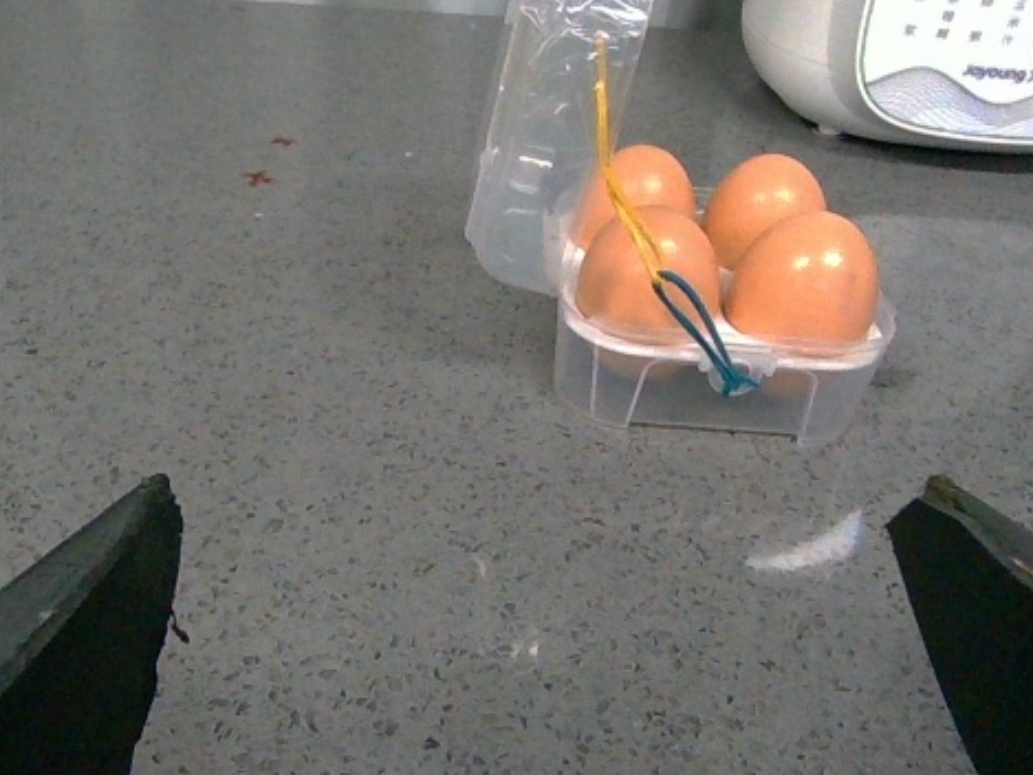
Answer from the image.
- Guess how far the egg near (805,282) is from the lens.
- approx. 24.9 cm
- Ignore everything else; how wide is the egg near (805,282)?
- approx. 4.1 cm
